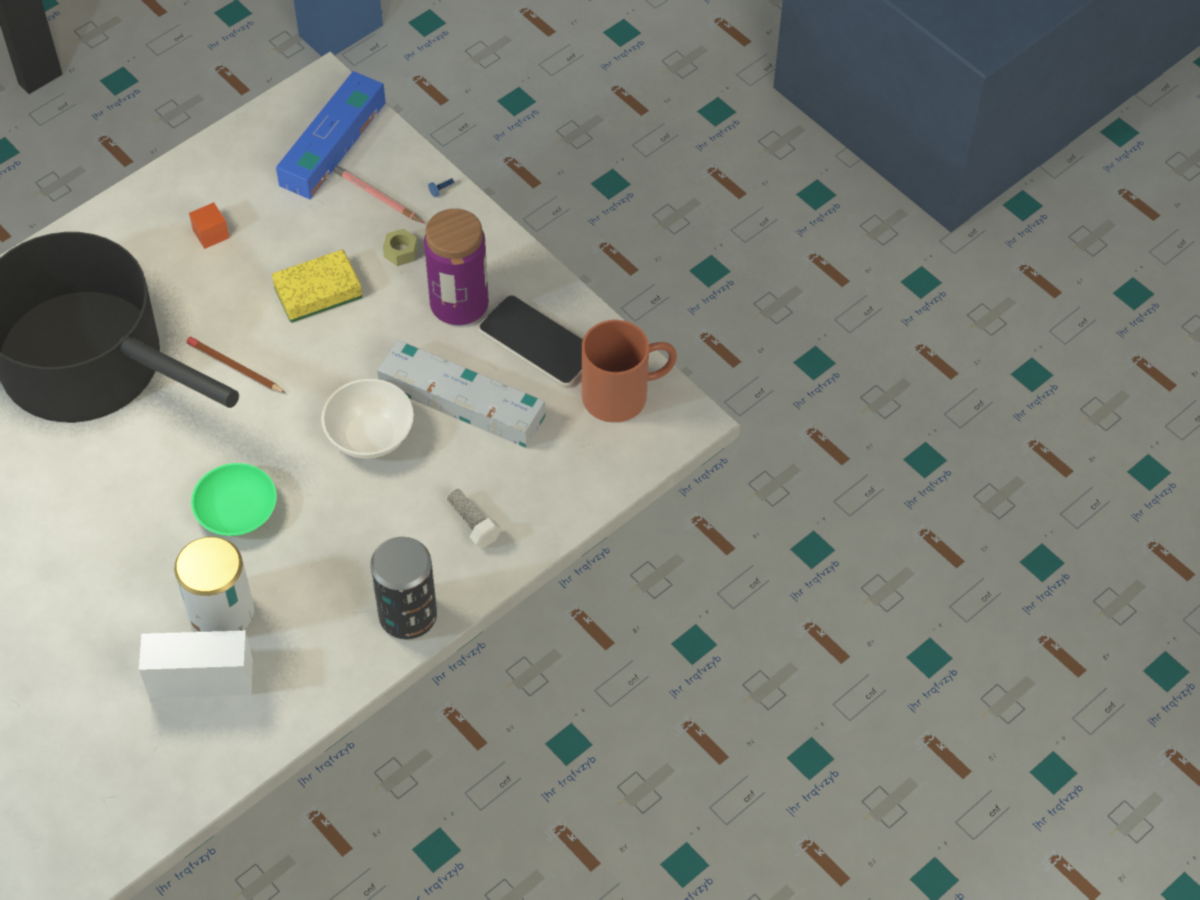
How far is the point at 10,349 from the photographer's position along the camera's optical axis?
2700 mm

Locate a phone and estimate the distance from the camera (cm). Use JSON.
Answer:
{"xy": [535, 340], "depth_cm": 270.9}

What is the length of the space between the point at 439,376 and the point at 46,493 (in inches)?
18.71

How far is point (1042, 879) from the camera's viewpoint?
306.4cm

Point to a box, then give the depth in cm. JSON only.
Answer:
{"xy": [331, 135], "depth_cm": 284.2}

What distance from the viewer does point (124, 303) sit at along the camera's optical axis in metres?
2.739

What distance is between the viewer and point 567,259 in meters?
3.639

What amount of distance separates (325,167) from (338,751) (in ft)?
2.784

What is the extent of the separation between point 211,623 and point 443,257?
510 millimetres

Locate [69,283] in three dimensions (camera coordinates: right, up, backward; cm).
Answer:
(-64.8, 20.3, -273.1)

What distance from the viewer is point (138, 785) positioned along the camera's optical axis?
94.33 inches

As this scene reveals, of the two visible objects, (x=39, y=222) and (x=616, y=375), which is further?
(x=39, y=222)

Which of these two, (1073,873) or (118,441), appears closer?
(118,441)

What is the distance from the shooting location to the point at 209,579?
2408 millimetres

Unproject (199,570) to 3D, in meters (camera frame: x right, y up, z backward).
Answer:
(-0.432, -0.130, -2.414)

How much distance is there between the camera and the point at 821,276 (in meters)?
3.625

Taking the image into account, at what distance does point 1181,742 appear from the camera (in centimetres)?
317.8

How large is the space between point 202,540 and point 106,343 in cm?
39.1

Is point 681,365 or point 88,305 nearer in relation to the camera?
point 88,305
